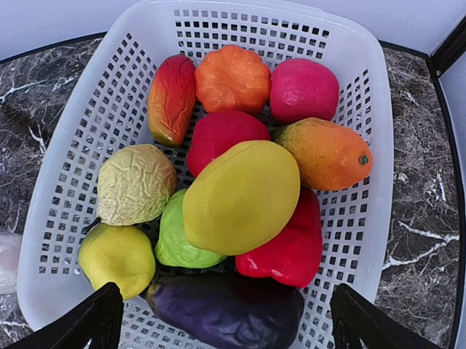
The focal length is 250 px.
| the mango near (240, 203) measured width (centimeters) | 8.1 |
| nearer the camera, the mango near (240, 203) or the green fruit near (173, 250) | mango |
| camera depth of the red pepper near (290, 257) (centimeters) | 17.1 |
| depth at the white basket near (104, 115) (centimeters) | 21.3 |
